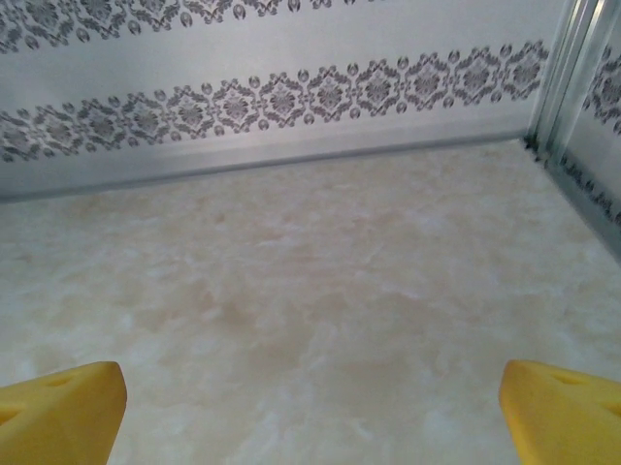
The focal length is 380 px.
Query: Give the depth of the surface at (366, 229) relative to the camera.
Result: 39.6 cm
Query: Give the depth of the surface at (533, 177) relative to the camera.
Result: 42.4 cm
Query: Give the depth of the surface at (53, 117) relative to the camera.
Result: 48.4 cm
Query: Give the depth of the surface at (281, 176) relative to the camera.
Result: 48.2 cm
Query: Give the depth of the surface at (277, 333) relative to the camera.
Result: 31.9 cm
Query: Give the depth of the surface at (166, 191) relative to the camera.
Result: 49.0 cm
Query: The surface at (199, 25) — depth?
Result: 42.0 cm
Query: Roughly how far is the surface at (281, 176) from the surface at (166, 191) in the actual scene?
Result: 15.1 cm
